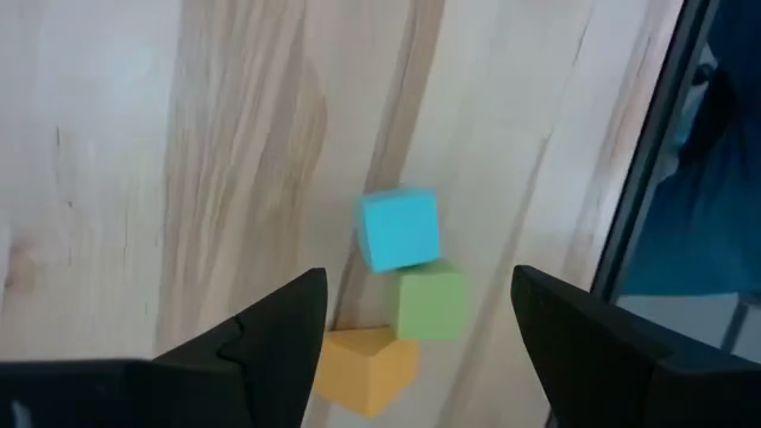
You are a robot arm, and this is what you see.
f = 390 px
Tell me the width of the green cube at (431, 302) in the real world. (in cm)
3.0 cm.
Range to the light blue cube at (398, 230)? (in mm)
155 mm.
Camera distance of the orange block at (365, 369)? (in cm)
16.7 cm.
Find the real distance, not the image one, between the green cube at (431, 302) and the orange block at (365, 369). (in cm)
4.1 cm.
